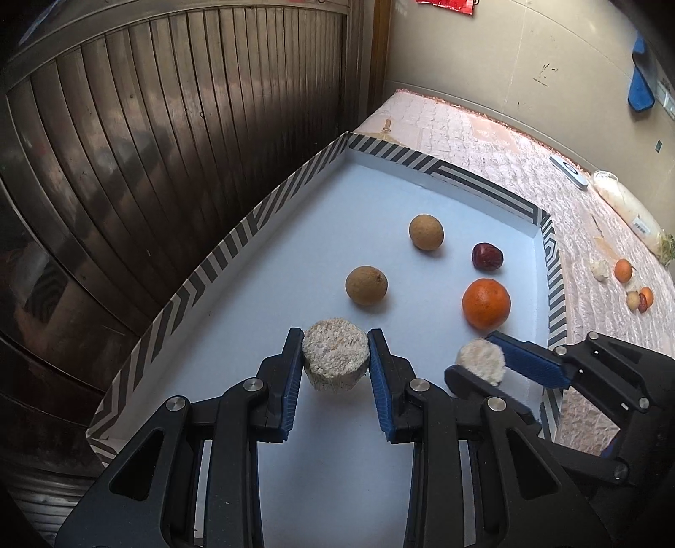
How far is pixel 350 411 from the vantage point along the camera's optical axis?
12.6cm

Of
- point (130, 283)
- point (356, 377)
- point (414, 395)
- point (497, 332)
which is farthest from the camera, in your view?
point (130, 283)

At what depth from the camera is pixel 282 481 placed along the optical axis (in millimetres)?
102

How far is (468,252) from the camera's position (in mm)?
194

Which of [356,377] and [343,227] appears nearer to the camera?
[356,377]

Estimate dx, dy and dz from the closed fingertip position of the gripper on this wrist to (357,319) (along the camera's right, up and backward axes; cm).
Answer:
(1.5, 0.7, -2.8)

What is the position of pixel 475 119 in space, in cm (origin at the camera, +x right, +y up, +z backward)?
(30.1, 33.3, -42.0)

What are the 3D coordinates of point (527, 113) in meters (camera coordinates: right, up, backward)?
(0.578, 0.486, -0.497)

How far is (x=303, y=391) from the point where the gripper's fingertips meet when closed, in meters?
0.033

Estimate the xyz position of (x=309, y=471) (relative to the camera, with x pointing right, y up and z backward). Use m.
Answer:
(-0.013, -0.101, -0.106)

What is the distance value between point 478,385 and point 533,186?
1.128 ft

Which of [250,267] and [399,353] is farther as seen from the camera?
[250,267]

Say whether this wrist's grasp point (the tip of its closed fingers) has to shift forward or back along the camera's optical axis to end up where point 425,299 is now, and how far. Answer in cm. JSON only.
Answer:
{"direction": "forward", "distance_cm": 3.7}

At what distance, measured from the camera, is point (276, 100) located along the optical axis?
312 millimetres

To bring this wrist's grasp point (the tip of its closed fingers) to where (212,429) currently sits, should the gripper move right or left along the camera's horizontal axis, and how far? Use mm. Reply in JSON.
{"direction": "left", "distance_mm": 38}

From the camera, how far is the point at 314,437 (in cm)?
11.8

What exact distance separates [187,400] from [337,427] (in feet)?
0.274

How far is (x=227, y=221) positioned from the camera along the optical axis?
320mm

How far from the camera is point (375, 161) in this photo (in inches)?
9.68

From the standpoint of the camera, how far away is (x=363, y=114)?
2.109ft

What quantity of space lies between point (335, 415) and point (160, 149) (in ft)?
0.823

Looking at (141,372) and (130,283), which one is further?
(130,283)

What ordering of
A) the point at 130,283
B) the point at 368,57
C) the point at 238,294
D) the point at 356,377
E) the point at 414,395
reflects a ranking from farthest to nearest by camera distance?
1. the point at 368,57
2. the point at 130,283
3. the point at 238,294
4. the point at 356,377
5. the point at 414,395

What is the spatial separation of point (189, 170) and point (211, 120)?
61 mm

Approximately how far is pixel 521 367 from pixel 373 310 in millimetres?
98

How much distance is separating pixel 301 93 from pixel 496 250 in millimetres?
392

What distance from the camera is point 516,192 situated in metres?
0.261
